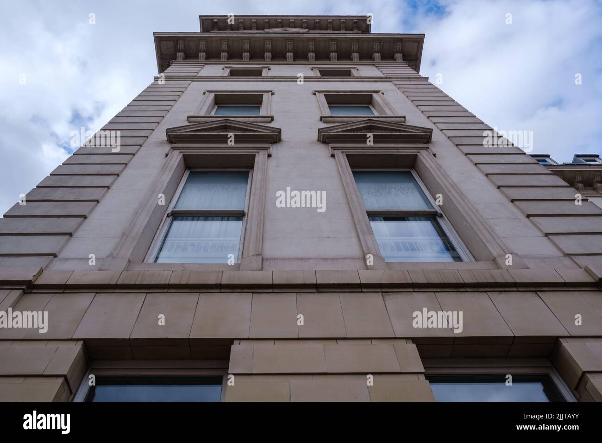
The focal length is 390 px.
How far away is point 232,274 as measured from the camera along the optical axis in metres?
5.66

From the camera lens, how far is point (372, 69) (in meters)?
18.3

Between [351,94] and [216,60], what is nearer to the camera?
[351,94]

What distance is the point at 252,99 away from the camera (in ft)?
48.0

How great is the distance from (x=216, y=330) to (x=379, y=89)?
12.7 meters

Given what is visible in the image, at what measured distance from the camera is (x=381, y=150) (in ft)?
32.0

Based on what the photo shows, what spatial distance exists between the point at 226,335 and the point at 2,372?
8.21 feet

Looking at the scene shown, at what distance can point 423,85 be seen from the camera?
605 inches

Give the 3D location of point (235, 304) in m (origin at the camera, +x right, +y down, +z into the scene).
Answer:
(-0.88, 1.12, 5.32)

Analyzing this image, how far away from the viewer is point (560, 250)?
6500 millimetres

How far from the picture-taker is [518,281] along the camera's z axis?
18.7ft

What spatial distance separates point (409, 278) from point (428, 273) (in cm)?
33

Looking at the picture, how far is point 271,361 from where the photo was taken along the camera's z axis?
4.60 metres

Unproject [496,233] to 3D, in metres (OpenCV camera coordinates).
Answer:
(3.41, 0.21, 6.90)

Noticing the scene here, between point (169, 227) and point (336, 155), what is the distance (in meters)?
4.18

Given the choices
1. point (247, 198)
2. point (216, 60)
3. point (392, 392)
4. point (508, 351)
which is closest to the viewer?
point (392, 392)

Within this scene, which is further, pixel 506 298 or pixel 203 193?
pixel 203 193

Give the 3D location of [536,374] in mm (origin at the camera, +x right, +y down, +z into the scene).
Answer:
(2959, 1927, 4965)

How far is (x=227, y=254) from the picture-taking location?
6973mm

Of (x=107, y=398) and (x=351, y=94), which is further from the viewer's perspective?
(x=351, y=94)

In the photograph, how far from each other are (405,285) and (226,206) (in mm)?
4369

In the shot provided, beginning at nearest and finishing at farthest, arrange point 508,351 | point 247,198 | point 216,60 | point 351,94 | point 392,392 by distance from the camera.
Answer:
point 392,392 < point 508,351 < point 247,198 < point 351,94 < point 216,60
